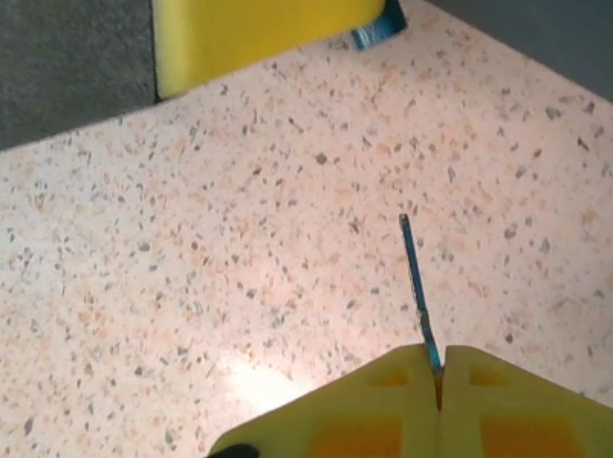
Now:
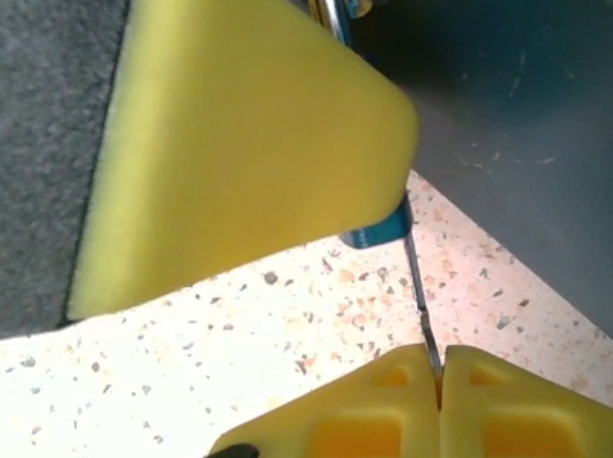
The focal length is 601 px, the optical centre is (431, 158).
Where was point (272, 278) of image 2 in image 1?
[323, 158]
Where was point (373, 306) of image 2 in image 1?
[408, 171]
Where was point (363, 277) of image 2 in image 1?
[397, 148]
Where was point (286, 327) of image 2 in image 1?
[338, 197]
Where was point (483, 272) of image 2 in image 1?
[500, 131]
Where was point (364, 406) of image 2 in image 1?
moved
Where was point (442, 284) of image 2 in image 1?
[465, 146]
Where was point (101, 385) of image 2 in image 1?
[201, 259]
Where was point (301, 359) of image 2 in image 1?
[354, 221]
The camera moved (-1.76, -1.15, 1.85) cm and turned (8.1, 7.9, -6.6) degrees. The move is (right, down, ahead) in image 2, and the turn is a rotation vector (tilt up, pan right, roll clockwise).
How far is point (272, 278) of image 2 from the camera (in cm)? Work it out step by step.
Same point in image 1: (323, 158)
Lens distortion: small
Without the rotation = (323, 158) rotated by (-8.1, -7.9, 6.6) degrees = (229, 227)
Disparity in y = 227 - 278 = -51 px
Pixels from centre = 227 - 158 = 69 px
Depth = (focal length * move down - pixels from centre * move ahead) / disparity = (601 * (-1.15) - 69 * 1.85) / (-51) = (-691.15 - 127.65) / (-51) = -818.8 / (-51) = 16.1 cm
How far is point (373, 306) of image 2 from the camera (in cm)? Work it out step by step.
Same point in image 1: (408, 171)
Lens distortion: small
Without the rotation = (408, 171) rotated by (-8.1, -7.9, 6.6) degrees = (317, 250)
Disparity in x = 317 - 373 = -56 px
Pixels from centre = 317 - 431 = -114 px
Depth = (focal length * move right - pixels from centre * move ahead) / disparity = (601 * (-1.76) - (-114) * 1.85) / (-56) = (-1057.76 - (-210.9)) / (-56) = -846.86 / (-56) = 15.1 cm
